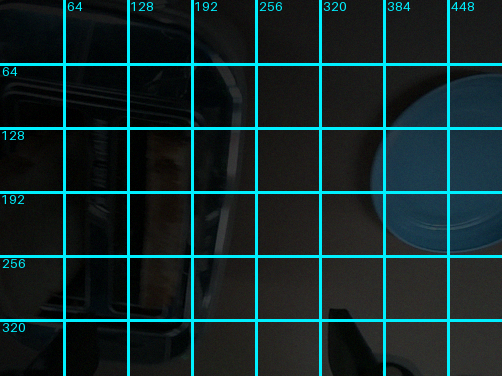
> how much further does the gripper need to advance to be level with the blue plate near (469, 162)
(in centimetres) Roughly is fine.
25 cm in the pointing direction.
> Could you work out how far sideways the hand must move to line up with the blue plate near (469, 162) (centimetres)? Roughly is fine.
Roughly 25 cm to the right.
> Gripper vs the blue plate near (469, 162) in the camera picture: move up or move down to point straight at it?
Shift up.
